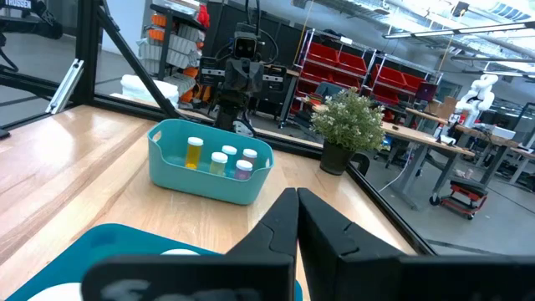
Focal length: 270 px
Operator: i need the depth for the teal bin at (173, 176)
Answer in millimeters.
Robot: 410mm from the camera.
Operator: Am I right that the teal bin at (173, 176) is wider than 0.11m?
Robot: Yes.
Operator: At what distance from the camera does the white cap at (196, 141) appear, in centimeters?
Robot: Its depth is about 47.8cm.
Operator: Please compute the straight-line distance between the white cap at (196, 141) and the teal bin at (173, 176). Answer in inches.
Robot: About 3.5in apart.
